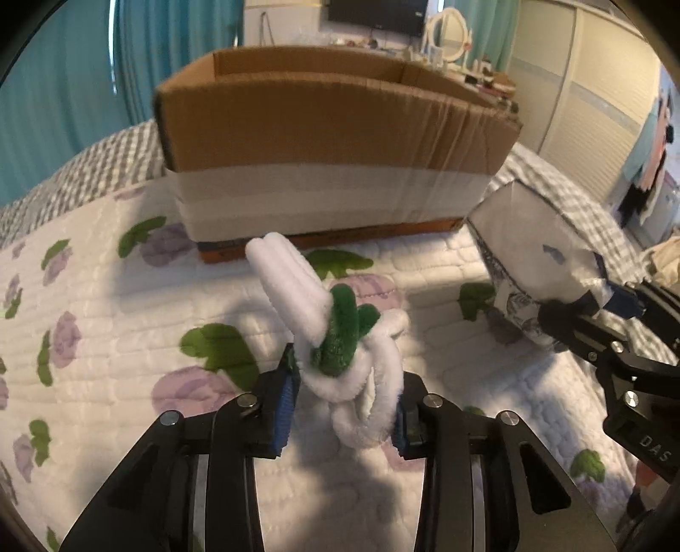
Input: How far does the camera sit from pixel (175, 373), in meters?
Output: 0.113
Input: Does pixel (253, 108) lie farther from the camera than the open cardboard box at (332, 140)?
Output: no
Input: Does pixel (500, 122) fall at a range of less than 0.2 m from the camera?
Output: yes
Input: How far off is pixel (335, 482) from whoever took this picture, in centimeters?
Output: 9.4
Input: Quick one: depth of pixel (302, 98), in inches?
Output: 3.3
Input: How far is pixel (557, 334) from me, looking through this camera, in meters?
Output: 0.084
